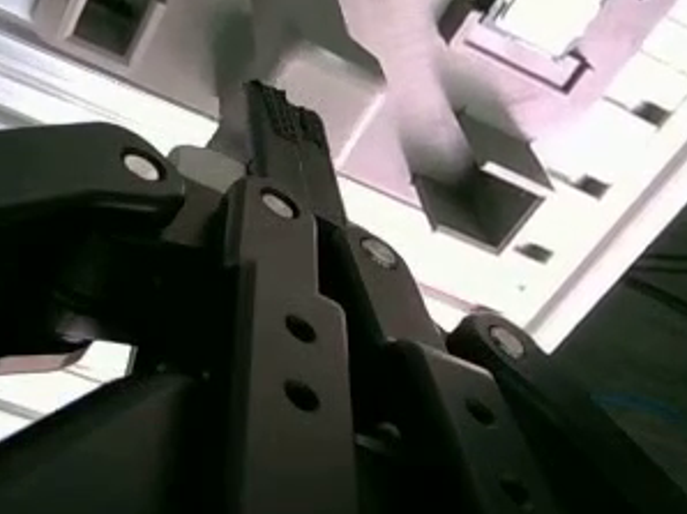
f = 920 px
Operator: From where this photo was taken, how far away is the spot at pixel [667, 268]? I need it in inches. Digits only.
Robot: 60.9
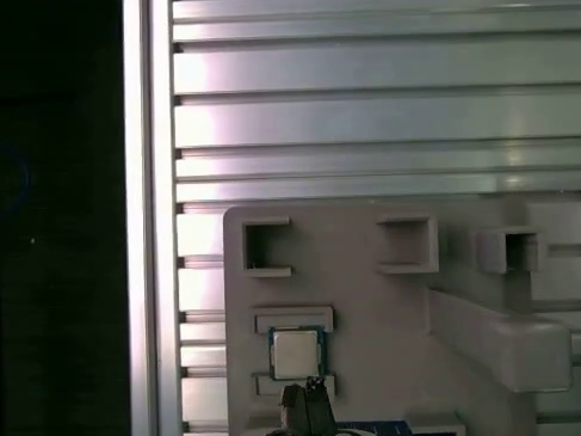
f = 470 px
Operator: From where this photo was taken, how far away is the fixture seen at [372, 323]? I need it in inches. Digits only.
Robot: 13.3
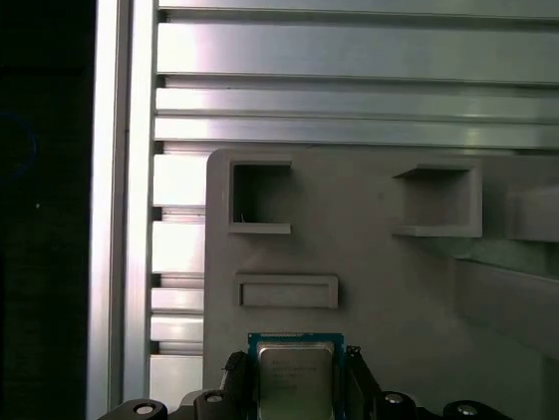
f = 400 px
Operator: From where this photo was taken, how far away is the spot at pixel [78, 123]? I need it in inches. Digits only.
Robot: 42.6
